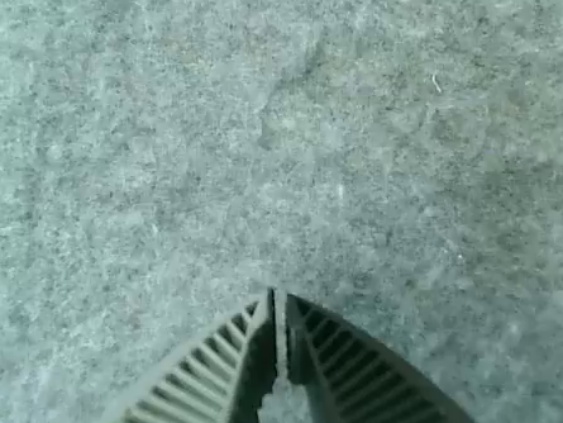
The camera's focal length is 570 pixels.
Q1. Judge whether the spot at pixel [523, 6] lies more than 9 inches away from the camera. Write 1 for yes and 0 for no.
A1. 0

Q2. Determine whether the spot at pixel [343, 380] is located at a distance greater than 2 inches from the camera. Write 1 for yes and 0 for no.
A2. 1

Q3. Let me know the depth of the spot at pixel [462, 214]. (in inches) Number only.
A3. 6.8

